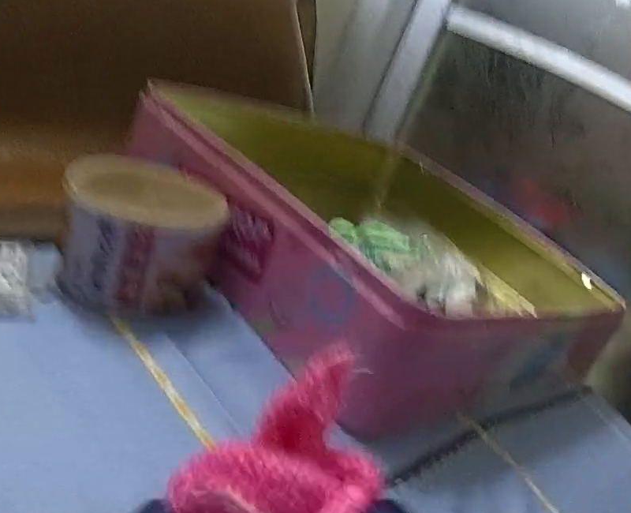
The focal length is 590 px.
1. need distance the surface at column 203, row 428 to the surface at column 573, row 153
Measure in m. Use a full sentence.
The segment joining the surface at column 203, row 428 and the surface at column 573, row 153 has a length of 0.518 m.
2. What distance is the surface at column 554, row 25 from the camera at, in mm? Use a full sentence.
Looking through the camera, the surface at column 554, row 25 is about 586 mm away.
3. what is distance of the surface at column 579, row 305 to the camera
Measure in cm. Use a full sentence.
The estimated depth of the surface at column 579, row 305 from the camera is 47.7 cm.
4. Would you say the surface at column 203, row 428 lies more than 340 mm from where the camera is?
No
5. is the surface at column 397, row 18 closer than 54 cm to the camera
No
